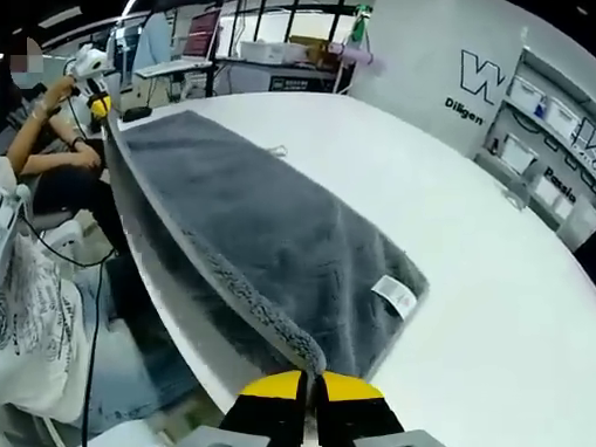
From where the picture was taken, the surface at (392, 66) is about 2.151 m away.
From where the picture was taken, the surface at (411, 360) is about 0.193 m away.
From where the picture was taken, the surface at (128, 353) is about 0.314 m away.
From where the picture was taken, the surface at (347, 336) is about 0.197 m away.
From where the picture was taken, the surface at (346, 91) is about 2.607 m away.
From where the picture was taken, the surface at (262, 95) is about 0.881 m away.
